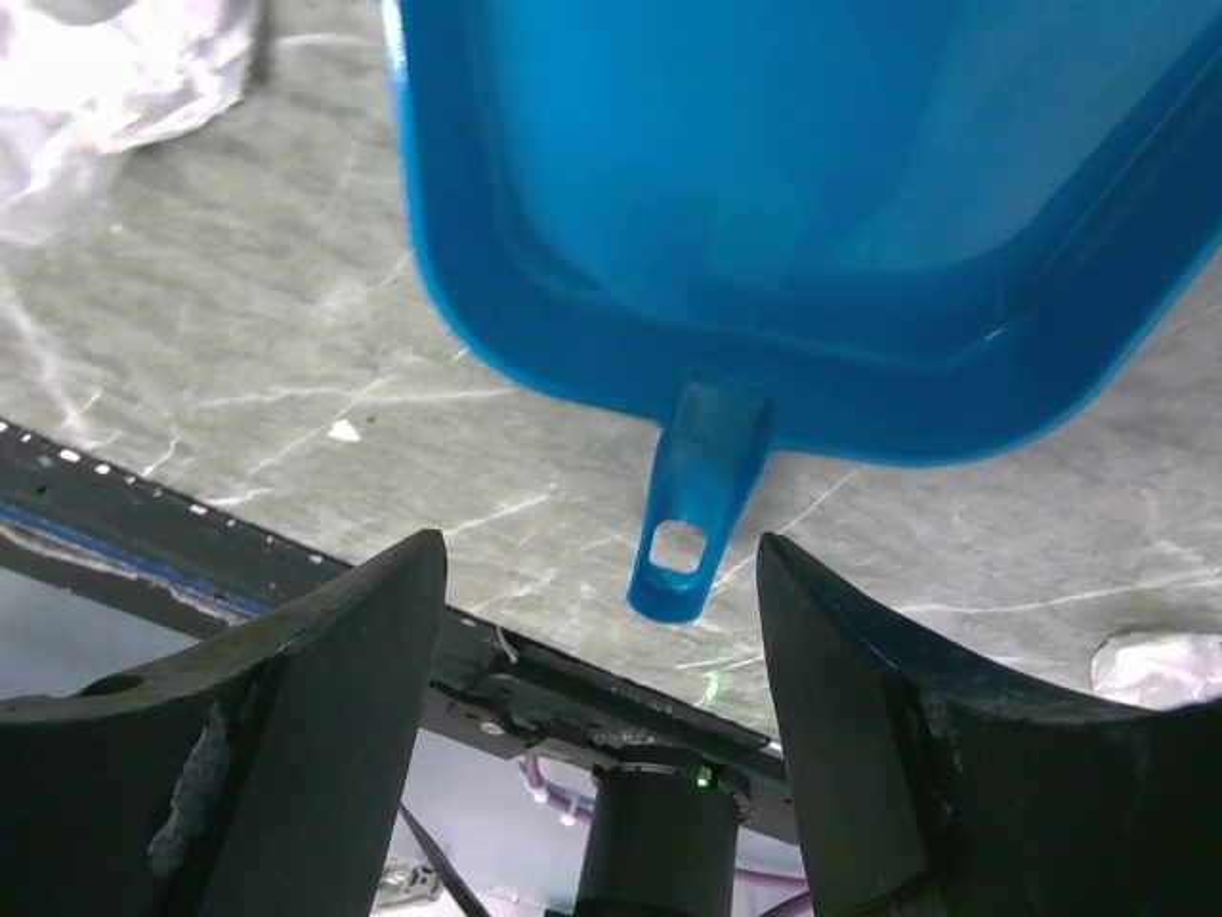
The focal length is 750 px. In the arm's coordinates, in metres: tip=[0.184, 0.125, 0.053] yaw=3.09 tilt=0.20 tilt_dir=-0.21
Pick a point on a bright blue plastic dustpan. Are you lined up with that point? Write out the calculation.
Bright blue plastic dustpan: at (871, 230)
Spot straight below the gripper: (637, 408)
Offset right in the image ≈ 0.041 m
Offset up in the image ≈ 0.051 m
Image right, in the arm's axes = (cos(yaw), sin(yaw)) = (cos(3.09), sin(3.09)) = (-0.999, 0.052)
Image up, in the arm's axes = (-sin(yaw), cos(yaw)) = (-0.052, -0.999)
Move = offset right * image right + offset up * image up = 0.041 * (-0.999, 0.052) + 0.051 * (-0.052, -0.999) = (-0.044, -0.049) m
Target = tip + move = (0.184, 0.125) + (-0.044, -0.049) = (0.140, 0.076) m
Distance to move = sqrt((-0.044)^2 + (-0.049)^2) = 0.066 m
Lined up (within 0.02 m)? 0.066 >= 0.02, so no
